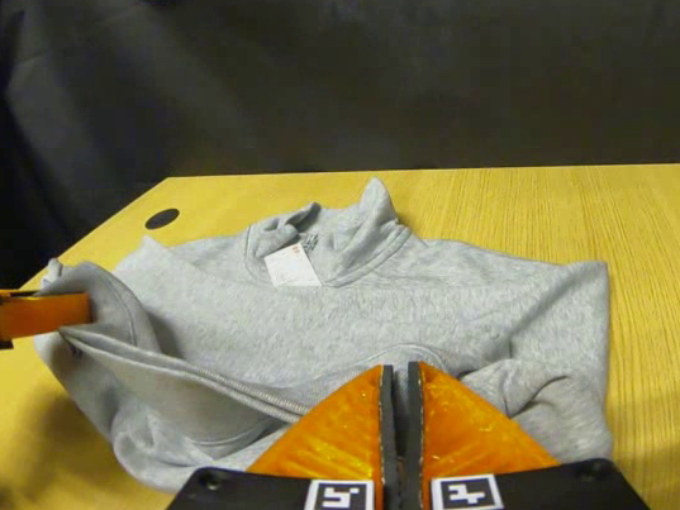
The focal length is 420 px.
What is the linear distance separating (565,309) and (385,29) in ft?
1.226

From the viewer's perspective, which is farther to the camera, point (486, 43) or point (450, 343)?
point (486, 43)

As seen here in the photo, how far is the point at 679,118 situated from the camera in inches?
12.52

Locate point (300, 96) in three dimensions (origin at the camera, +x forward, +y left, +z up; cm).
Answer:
(48.6, 5.6, 22.6)

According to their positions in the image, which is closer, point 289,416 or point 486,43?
point 289,416

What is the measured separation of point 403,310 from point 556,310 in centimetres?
10.6

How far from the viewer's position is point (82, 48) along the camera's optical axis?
0.552 metres

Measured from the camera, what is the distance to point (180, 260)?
411 mm

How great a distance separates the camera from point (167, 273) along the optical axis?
0.398 m

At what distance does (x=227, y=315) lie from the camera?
1.089 feet

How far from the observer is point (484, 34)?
35.1 centimetres

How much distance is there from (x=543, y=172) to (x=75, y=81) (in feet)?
2.750

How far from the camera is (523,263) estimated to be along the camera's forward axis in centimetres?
29.2

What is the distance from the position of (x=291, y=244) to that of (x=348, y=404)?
293mm

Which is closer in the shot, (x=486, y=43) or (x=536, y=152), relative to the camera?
(x=486, y=43)

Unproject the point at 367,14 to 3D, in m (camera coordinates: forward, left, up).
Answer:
(0.380, -0.022, 0.300)

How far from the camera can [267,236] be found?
41.2 centimetres

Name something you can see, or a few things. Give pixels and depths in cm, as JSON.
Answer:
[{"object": "grey sweatshirt", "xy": [412, 311], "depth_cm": 28.3}]
